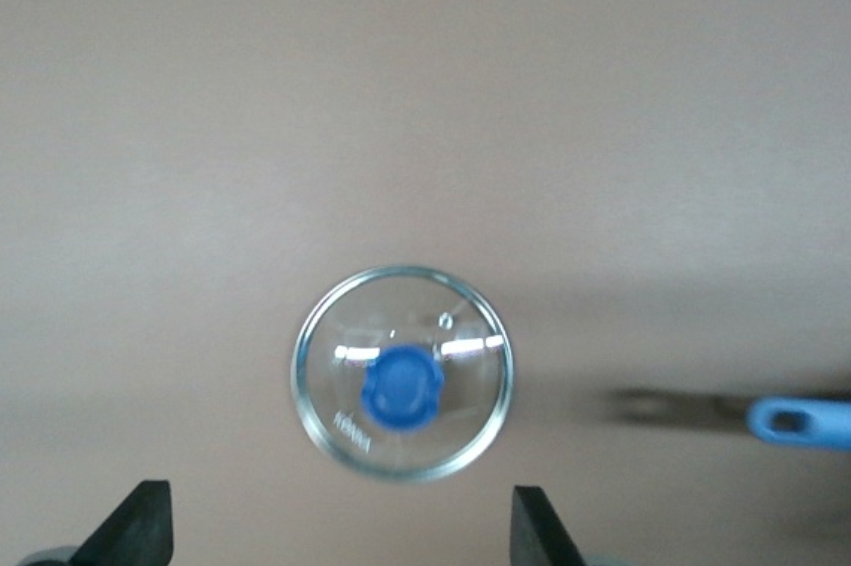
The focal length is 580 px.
With a tolerance of 13 mm, is the gripper pointed at the blue knob located at (406, 376)? No.
If we only count the gripper's forward direction, how far is the blue knob located at (406, 376) from the fingertips? Give it in millimeters. 235 mm.
